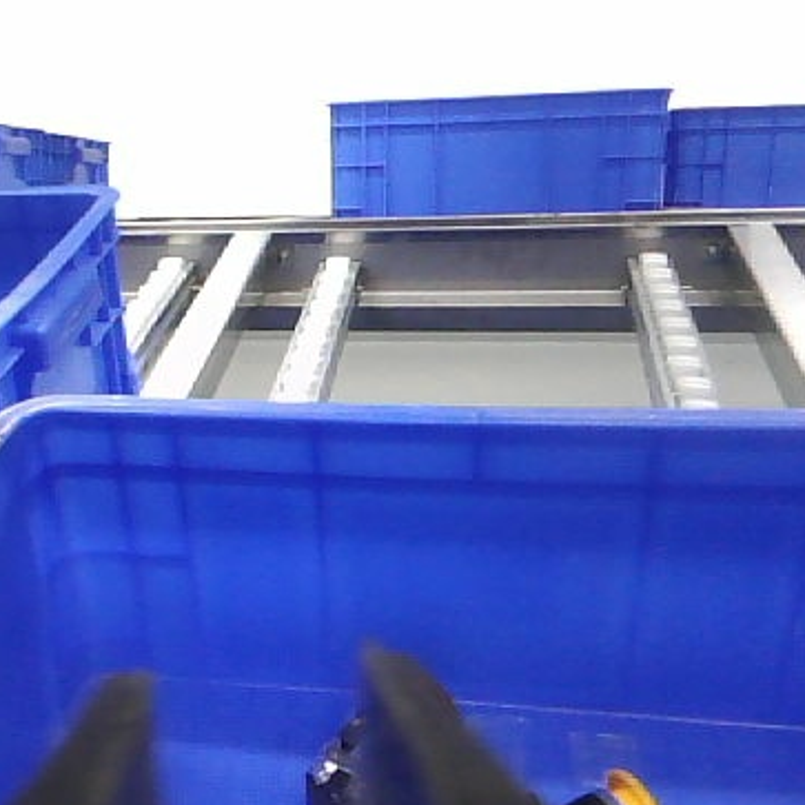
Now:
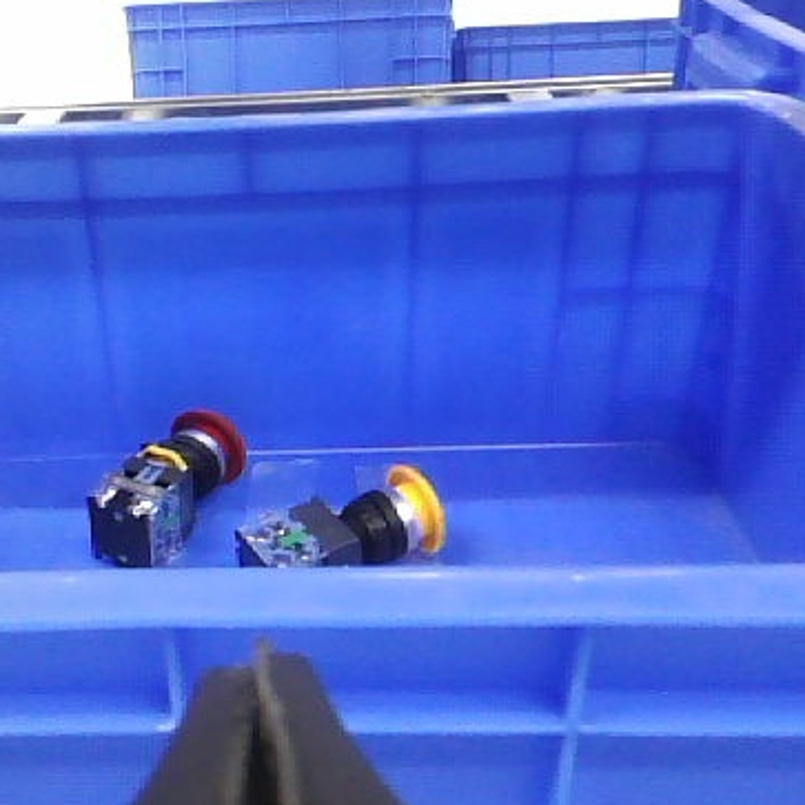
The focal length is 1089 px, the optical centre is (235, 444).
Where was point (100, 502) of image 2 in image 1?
[318, 779]
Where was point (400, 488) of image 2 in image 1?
[618, 795]
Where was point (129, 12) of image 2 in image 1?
[334, 108]
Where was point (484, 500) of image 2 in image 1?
[706, 789]
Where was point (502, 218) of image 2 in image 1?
[741, 519]
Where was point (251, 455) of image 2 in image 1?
[460, 706]
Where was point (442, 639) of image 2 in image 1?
out of view
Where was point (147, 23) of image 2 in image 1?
[351, 119]
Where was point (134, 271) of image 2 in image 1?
[357, 536]
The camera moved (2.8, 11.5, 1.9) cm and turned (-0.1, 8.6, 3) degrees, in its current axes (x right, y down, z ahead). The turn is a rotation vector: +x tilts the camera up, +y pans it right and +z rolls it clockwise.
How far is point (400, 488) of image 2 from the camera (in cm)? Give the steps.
In image 1: (618, 795)
Lens distortion: small
Corrected for the turn = (618, 795) rotated by (0.1, -8.6, -3) degrees = (459, 763)
Disparity in y = 763 - 488 = 275 px
Pixels from centre = 763 - 444 = 319 px
Depth = (focal length * move down - pixels from centre * move ahead) / disparity = (1089 * 11.5 - 319 * 1.9) / 275 = (12523.5 - 606.1) / 275 = 11917.4 / 275 = 43.3 cm
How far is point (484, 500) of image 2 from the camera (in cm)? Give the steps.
In image 1: (706, 789)
Lens distortion: small
Corrected for the turn = (706, 789) rotated by (0.1, -8.6, -3) degrees = (538, 749)
Disparity in y = 749 - 500 = 249 px
Pixels from centre = 749 - 444 = 305 px
Depth = (focal length * move down - pixels from centre * move ahead) / disparity = (1089 * 11.5 - 305 * 1.9) / 249 = (12523.5 - 579.5) / 249 = 11944 / 249 = 48.0 cm
